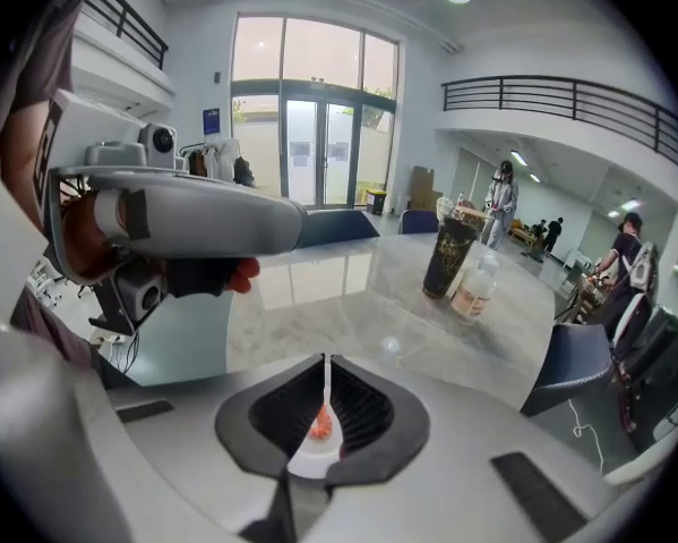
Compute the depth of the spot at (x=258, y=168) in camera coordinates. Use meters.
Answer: 2.839 m.
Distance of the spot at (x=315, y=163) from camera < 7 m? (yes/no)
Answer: Yes.
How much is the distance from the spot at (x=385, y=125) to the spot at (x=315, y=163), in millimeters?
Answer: 1890 mm.
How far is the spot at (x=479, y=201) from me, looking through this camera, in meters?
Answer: 4.576 m.
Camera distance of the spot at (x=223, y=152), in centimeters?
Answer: 208.9 cm.
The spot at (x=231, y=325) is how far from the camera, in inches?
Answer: 11.5 in.
